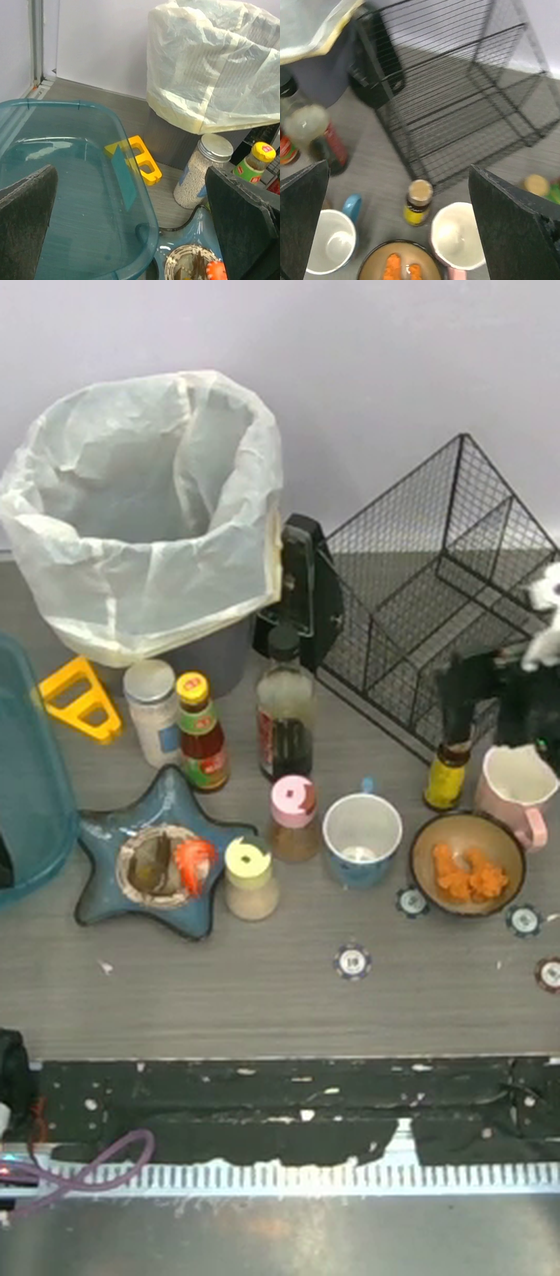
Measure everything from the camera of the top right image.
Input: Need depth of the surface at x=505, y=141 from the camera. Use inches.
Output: 20.9 in
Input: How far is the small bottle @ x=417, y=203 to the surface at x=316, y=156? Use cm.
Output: 19.3 cm
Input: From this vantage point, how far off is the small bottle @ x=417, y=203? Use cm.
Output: 32.3 cm
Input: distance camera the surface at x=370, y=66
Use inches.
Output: 18.5 in
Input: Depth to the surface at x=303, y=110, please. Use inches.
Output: 12.7 in
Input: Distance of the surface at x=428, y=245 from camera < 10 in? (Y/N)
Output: N
